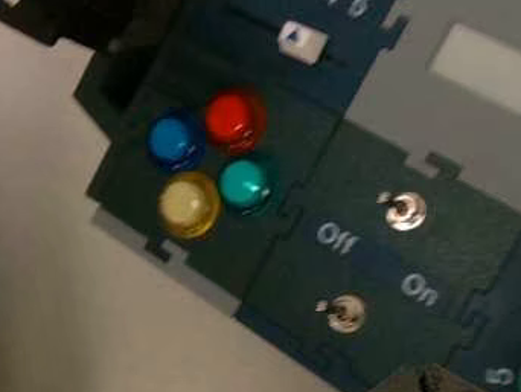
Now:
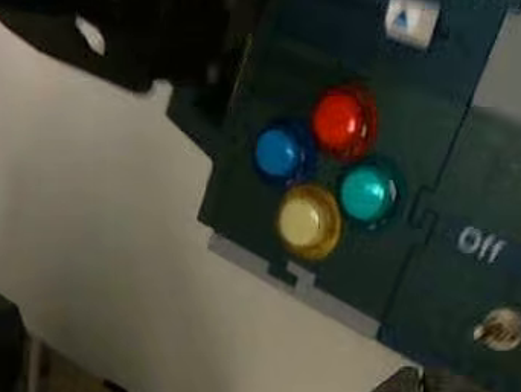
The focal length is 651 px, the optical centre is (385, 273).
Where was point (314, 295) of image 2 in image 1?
[184, 272]
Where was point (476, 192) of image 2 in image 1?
[338, 193]
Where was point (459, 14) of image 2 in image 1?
[344, 45]
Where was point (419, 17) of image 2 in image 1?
[309, 37]
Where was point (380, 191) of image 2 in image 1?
[256, 183]
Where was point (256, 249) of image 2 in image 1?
[136, 226]
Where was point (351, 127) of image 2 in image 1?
[238, 125]
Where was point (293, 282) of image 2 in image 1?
[166, 259]
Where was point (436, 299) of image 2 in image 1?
[293, 283]
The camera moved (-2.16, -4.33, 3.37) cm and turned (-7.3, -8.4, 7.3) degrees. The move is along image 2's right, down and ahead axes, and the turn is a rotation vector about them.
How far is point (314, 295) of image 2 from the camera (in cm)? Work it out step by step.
In image 1: (184, 272)
Lens distortion: small
Without the rotation = (184, 272) rotated by (7.3, 8.4, -7.3) degrees = (280, 209)
Parallax in y = 209 - 295 = -86 px
Pixels from centre = 209 - 273 = -64 px
Depth = (focal length * move down - pixels from centre * move ahead) / parallax = (651 * (-4.33) - (-64) * 3.37) / (-86) = (-2818.83 - (-215.68)) / (-86) = -2603.15 / (-86) = 30.3 cm
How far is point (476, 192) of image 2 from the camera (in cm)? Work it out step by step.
In image 1: (338, 193)
Lens distortion: small
Without the rotation = (338, 193) rotated by (7.3, 8.4, -7.3) degrees = (418, 108)
Parallax in y = 108 - 192 = -84 px
Pixels from centre = 108 - 273 = -165 px
Depth = (focal length * move down - pixels from centre * move ahead) / parallax = (651 * (-4.33) - (-165) * 3.37) / (-84) = (-2818.83 - (-556.05)) / (-84) = -2262.78 / (-84) = 26.9 cm
